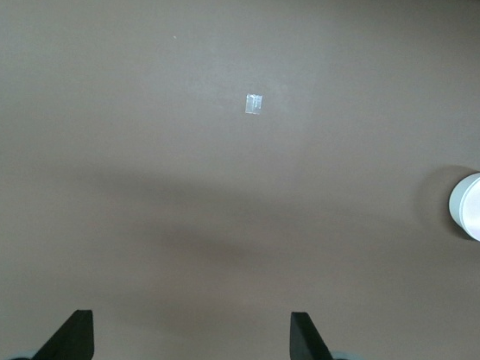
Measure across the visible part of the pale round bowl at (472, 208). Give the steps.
True span ≈ 9.3 cm
Edge pixels: (467, 176), (467, 234)
Span in pixels = 234 − 176 = 58 px
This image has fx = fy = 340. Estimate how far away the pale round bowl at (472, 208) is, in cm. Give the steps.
Distance = focal length × true span / span in pixels = 340 × 9.3 / 58 = 54.5 cm
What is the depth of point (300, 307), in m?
0.61
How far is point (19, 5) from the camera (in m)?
0.52
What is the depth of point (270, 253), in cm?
59.0
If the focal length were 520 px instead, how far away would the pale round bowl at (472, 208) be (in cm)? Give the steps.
Distance = focal length × true span / span in pixels = 520 × 9.3 / 58 = 83.4 cm
